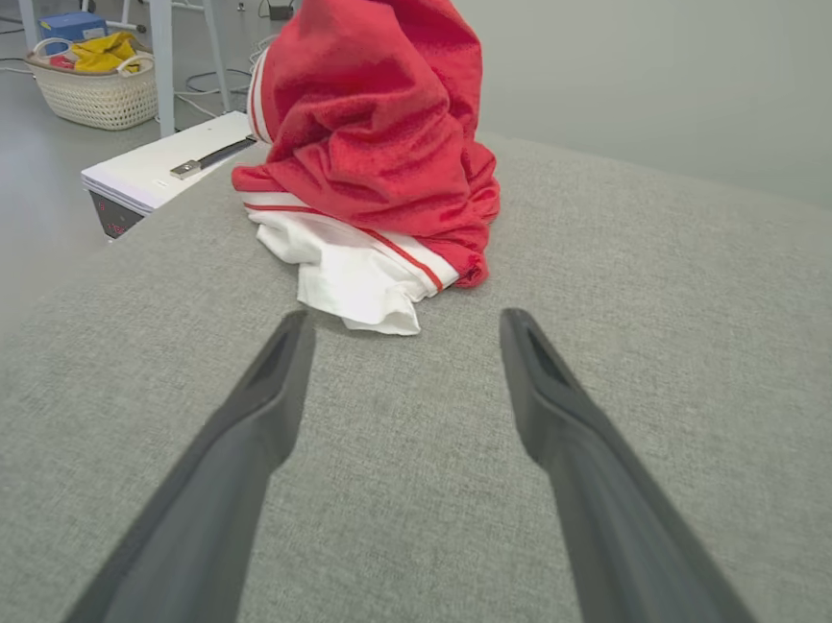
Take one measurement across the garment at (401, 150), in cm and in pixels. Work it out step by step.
Actual size ≈ 13.7 cm
Endpoints: (268, 150), (489, 150)
Apparent size = 489 - 268 = 221 px
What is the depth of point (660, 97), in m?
0.57
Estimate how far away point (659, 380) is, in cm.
21.8
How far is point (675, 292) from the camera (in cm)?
26.3
